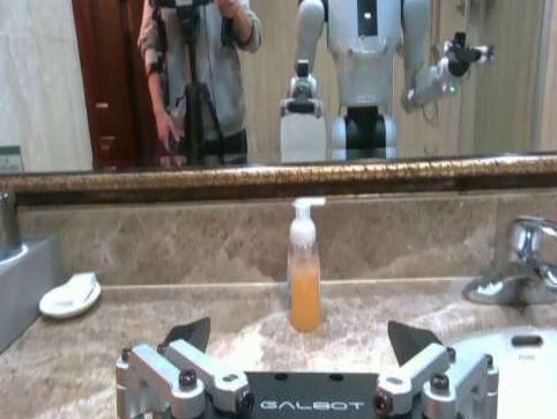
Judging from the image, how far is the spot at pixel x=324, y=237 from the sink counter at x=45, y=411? 47.2 centimetres
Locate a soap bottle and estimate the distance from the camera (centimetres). x=305, y=272, 58.5 centimetres
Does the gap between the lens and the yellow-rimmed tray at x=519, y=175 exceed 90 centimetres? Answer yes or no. No yellow-rimmed tray in view, so I can't say.
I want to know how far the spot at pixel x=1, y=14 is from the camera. 95.0 centimetres
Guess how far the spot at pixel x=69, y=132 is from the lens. 120.4 centimetres
